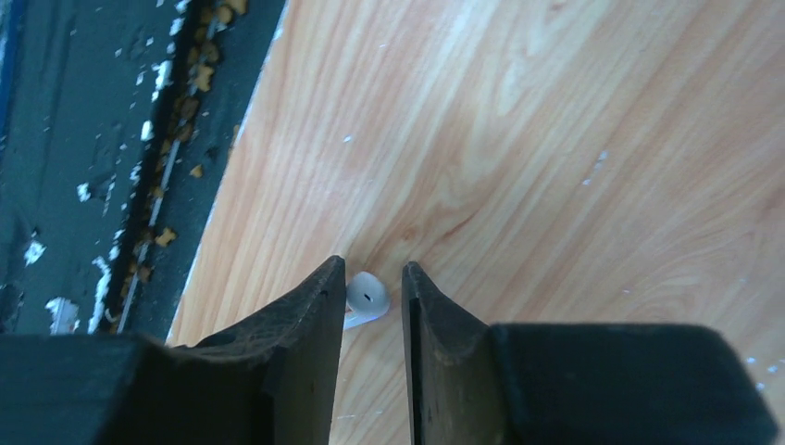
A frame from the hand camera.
Input: Fingertips to the small white earbud: how far? In millimeters, please. Return JSON.
Output: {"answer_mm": 13}
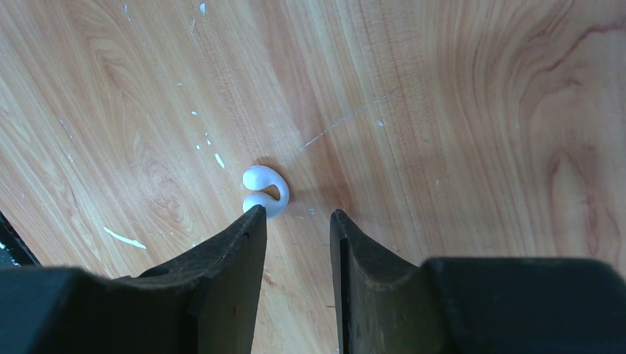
Input: Fingertips to the white earbud: how far? In millimeters, please. Return JSON.
Output: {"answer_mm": 26}
